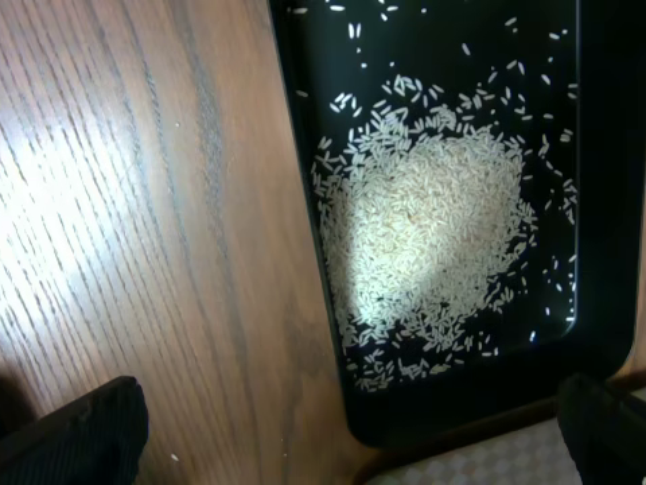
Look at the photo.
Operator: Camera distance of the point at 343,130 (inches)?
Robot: Approximately 9.2 in.
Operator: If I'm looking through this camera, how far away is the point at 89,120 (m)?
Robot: Approximately 0.215 m.
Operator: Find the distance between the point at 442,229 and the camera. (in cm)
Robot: Approximately 25.9 cm.
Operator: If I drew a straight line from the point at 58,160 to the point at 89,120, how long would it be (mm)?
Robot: Approximately 25 mm.
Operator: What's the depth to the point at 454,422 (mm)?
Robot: Approximately 280 mm.
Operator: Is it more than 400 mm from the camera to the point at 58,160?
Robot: Nope.
